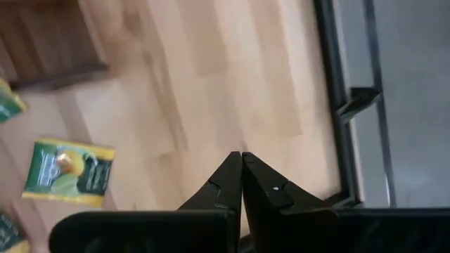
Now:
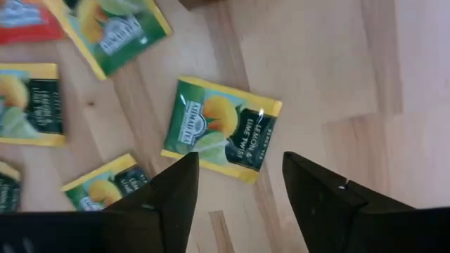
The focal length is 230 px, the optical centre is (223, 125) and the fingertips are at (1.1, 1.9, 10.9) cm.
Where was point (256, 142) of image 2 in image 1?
[99, 177]
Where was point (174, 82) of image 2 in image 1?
[32, 143]
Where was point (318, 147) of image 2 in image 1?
[143, 175]
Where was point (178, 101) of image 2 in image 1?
[35, 156]
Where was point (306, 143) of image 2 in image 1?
[135, 174]
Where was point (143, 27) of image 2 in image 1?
[4, 106]
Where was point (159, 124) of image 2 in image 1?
[20, 173]
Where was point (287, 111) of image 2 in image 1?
[119, 155]
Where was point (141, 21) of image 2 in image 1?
[2, 102]
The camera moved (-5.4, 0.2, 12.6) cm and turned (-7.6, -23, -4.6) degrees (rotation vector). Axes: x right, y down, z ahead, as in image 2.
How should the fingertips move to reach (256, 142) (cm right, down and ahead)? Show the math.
Match in image 1: (99, 177)
Lens distortion: small
With the camera's turn undone = (99, 177) rotated by (7.6, 23, 4.6) degrees = (201, 136)
Disparity in x = 201 - 256 = -55 px
Pixels from centre = 201 - 223 = -22 px
Depth = (focal length * move right - pixels from centre * move ahead) / disparity = (230 * (-5.4) - (-22) * 12.6) / (-55) = (-1242 - (-277.2)) / (-55) = -964.8 / (-55) = 17.5 cm
Right of the camera = (x - centre x) * depth / focal length = (256 - 223) * 17.5 / 230 = 2.5 cm
Down from the camera = (y - centre y) * depth / focal length = (142 - 125) * 17.5 / 230 = 1.3 cm
Offset = (right, down, depth) - fingertips = (2.5, 1.3, 17.5) - (1.1, 1.9, 10.9) = (1.4, -0.6, 6.6) cm
Is that point where the fingertips would close? no
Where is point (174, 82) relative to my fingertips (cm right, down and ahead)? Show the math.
Match in image 1: (32, 143)
Lens distortion: small, but the shift is too small to rely on once the turn is undone
Estimated depth ~ 16.7 cm
Right of the camera = (x - centre x) * depth / focal length = (174 - 223) * 16.7 / 230 = -3.6 cm
Down from the camera = (y - centre y) * depth / focal length = (82 - 125) * 16.7 / 230 = -3.1 cm
Offset = (right, down, depth) - fingertips = (-3.6, -3.1, 16.7) - (1.1, 1.9, 10.9) = (-4.7, -5.0, 5.8) cm
Is that point where the fingertips would close? no
